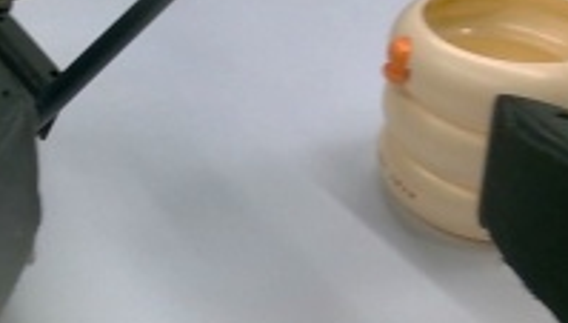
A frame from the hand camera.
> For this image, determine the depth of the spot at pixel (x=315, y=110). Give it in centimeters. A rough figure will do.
Around 40 cm.
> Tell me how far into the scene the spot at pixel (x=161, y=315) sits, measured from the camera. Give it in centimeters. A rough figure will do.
Around 28 cm.
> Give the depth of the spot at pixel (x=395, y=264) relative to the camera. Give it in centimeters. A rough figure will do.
Around 31 cm.
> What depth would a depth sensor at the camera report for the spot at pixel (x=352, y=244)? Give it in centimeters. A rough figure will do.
Around 32 cm.
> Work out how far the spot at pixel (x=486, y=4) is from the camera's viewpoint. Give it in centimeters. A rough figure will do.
Around 32 cm.
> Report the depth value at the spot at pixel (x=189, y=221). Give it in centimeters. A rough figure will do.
Around 33 cm.
